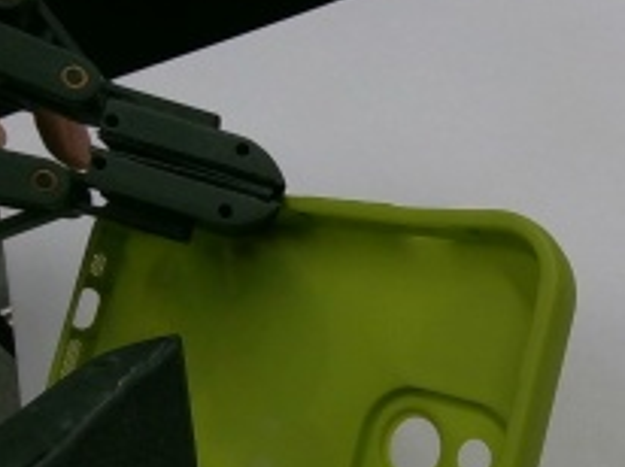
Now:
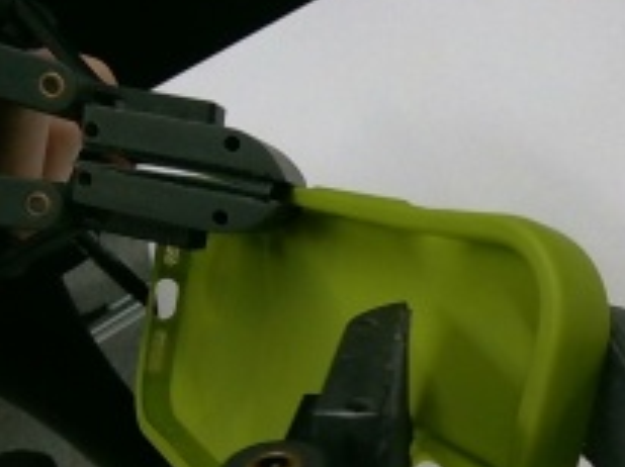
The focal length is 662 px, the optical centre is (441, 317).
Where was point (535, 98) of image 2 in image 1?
[429, 163]
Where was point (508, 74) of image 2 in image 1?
[403, 138]
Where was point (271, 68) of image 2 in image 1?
hidden
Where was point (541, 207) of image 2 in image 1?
hidden
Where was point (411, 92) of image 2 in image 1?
[307, 145]
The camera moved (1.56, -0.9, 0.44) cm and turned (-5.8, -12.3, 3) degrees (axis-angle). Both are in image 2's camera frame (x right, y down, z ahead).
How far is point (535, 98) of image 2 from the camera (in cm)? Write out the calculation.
Same point in image 1: (429, 163)
Lens distortion: small
Without the rotation = (429, 163) rotated by (5.8, 12.3, -3) degrees = (564, 84)
Shift in x = 564 - 535 = 29 px
Pixels from centre = 564 - 441 = 123 px
Depth = (focal length * move right - pixels from centre * move ahead) / shift = (662 * 1.56 - 123 * 0.44) / 29 = (1032.72 - 54.12) / 29 = 978.6 / 29 = 33.7 cm
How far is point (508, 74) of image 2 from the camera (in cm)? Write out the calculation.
Same point in image 1: (403, 138)
Lens distortion: small
Without the rotation = (403, 138) rotated by (5.8, 12.3, -3) degrees = (536, 60)
Shift in x = 536 - 508 = 28 px
Pixels from centre = 536 - 441 = 95 px
Depth = (focal length * move right - pixels from centre * move ahead) / shift = (662 * 1.56 - 95 * 0.44) / 28 = (1032.72 - 41.8) / 28 = 990.92 / 28 = 35.4 cm
